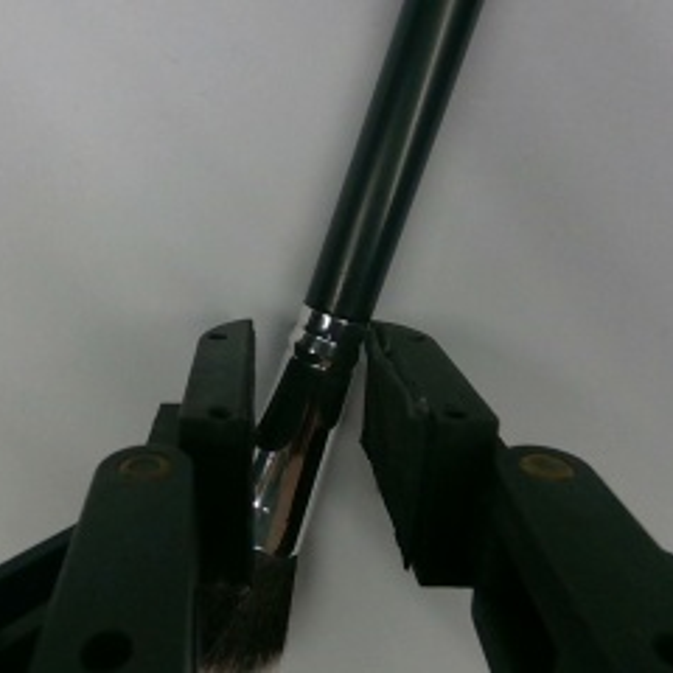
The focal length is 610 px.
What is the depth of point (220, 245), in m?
0.102
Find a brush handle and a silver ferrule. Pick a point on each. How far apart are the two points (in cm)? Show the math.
Brush handle: at (436, 68), depth ≈ 7.8 cm
Silver ferrule: at (329, 337), depth ≈ 8.6 cm
Offset in the image plane ≈ 3.7 cm
Depth offset = 8.6 − 7.8 = 0.8 cm
Total distance = √(offset in the image plane² + depth offset²) = √(3.7² + 0.8²) = 3.8 cm
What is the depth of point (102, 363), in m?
0.108
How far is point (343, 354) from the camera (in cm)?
8.6
